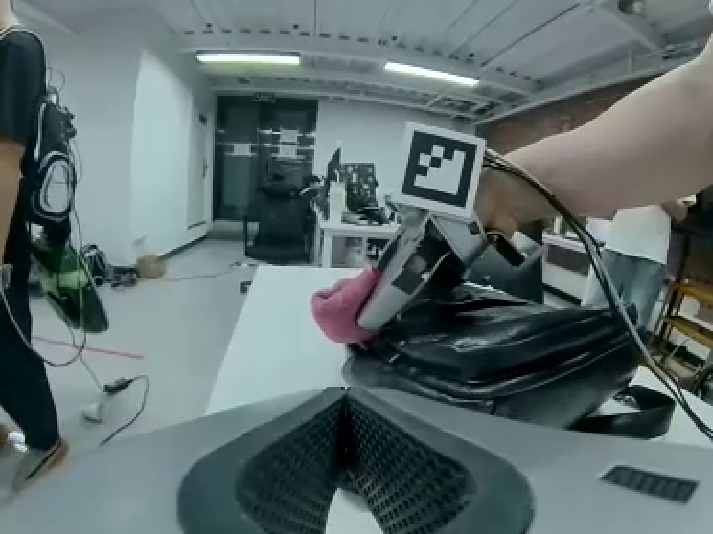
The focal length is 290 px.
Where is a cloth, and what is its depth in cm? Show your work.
Location: (344, 312)
Edge pixels: (339, 282), (367, 337)
Apparent size = √((367 - 339)² + (337 - 282)²) = 62 px
Physical size ≈ 5.9 cm
Distance = focal length × physical size / apparent size = 290 × 5.9 / 62 = 27.6 cm
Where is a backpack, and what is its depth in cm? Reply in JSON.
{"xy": [510, 355], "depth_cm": 16.2}
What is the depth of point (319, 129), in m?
4.645
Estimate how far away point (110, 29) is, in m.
2.113
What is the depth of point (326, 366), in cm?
33.8
